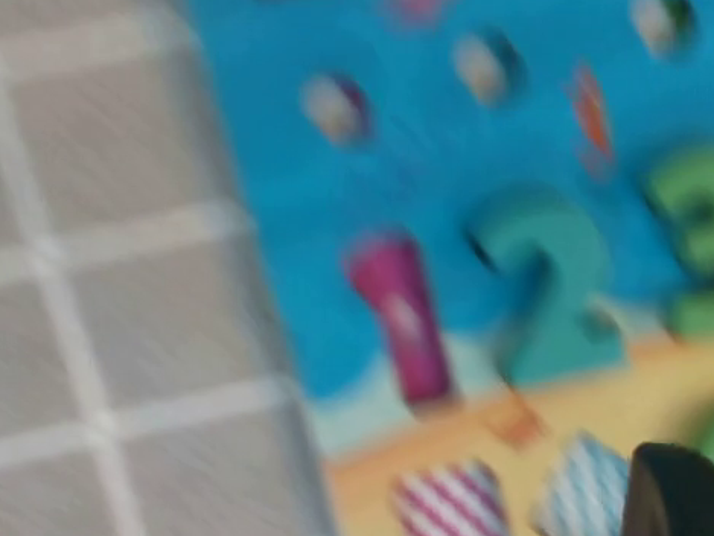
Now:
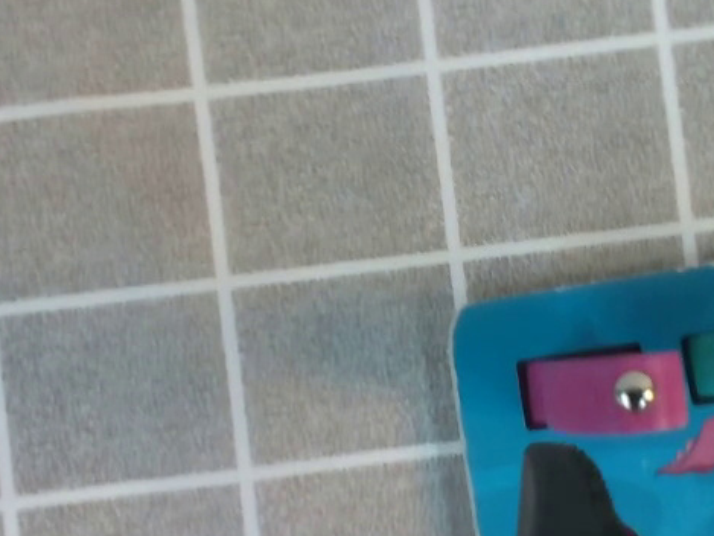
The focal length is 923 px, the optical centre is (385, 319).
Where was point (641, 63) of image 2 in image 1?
out of view
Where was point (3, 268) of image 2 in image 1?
out of view
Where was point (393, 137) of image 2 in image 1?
out of view
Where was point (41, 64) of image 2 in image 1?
out of view
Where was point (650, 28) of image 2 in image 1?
out of view
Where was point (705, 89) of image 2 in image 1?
out of view
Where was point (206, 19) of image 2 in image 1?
out of view
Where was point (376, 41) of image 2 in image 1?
out of view
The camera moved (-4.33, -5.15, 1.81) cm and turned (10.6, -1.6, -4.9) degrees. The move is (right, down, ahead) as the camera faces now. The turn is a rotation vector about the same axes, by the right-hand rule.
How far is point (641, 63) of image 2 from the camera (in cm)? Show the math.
In image 1: out of view, so can't triangulate
Depth ~ 19.8 cm
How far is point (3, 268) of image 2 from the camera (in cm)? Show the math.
In image 1: out of view, so can't triangulate
Depth ~ 19.6 cm
